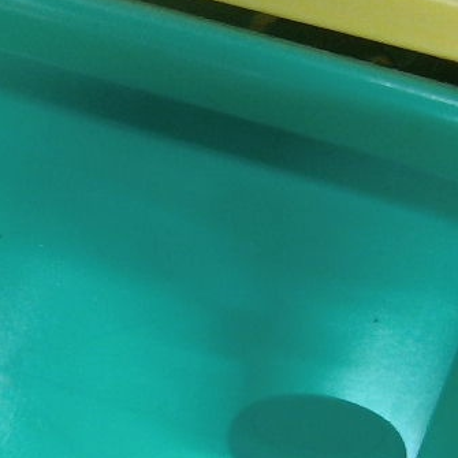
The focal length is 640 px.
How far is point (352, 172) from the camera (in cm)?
19.8
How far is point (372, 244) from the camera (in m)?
0.202
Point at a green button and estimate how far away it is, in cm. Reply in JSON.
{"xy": [319, 447], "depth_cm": 14.3}
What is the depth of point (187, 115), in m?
0.201
